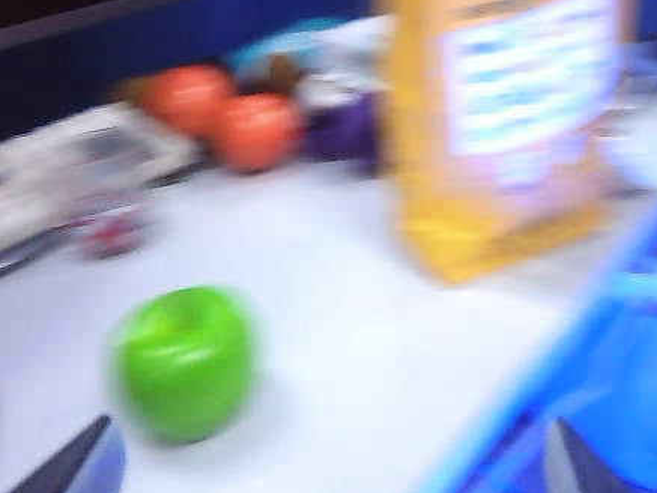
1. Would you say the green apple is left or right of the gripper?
left
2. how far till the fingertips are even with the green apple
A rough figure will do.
0.21 m
